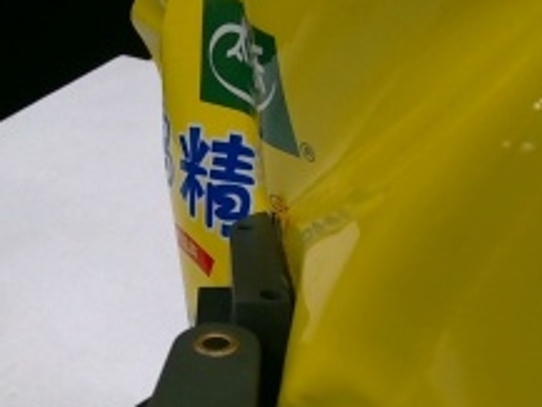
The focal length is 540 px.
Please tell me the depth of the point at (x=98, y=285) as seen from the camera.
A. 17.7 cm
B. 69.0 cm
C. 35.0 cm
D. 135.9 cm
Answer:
C.
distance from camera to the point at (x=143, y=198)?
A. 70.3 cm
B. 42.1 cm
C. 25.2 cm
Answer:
B.
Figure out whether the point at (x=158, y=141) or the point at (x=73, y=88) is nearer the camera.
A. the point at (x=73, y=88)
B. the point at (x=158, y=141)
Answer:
B.
